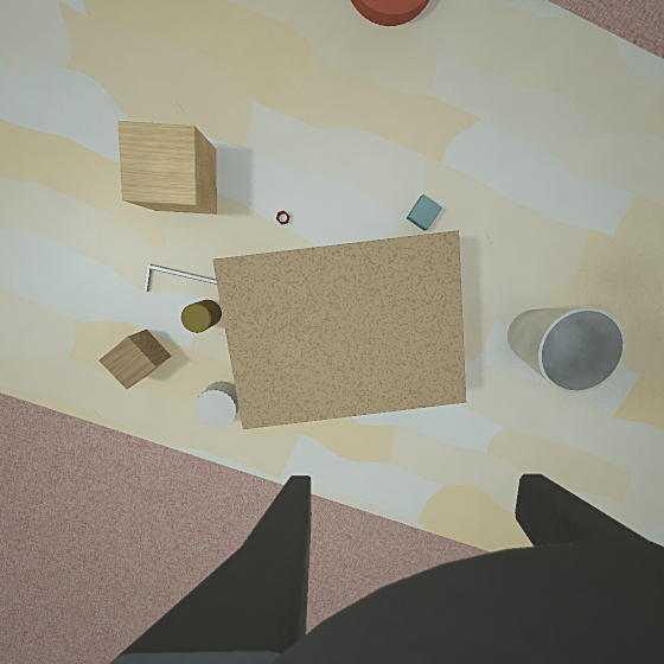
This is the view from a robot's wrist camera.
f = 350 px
* **d(the cup at (569, 346), the cube at (167, 167)):** 17.4 inches
* **the box at (344, 329) z-depth:** 13.3 inches
* **distance camera to the cube at (167, 167):** 12.0 inches
* **viewer distance to the cap at (217, 406):** 15.2 inches
* **distance camera to point (20, 83):** 13.6 inches
